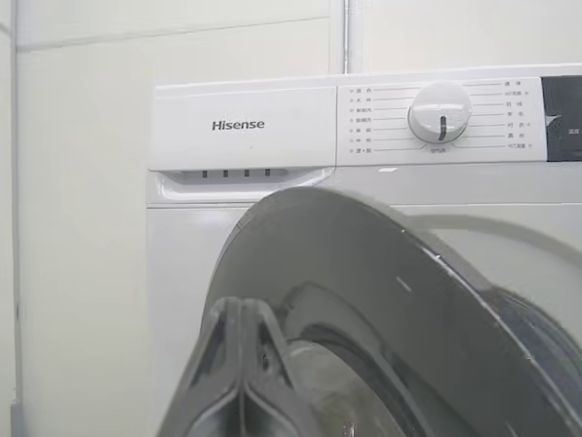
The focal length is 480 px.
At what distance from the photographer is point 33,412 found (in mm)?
1071

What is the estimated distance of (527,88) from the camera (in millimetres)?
454

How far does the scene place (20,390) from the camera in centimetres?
107.7

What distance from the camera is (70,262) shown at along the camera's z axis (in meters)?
1.068

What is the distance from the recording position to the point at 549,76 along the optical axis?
0.454 m

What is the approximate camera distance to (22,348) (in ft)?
3.539

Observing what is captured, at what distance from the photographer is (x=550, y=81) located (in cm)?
45.4

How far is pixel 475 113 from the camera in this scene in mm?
455

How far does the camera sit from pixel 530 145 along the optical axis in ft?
1.462
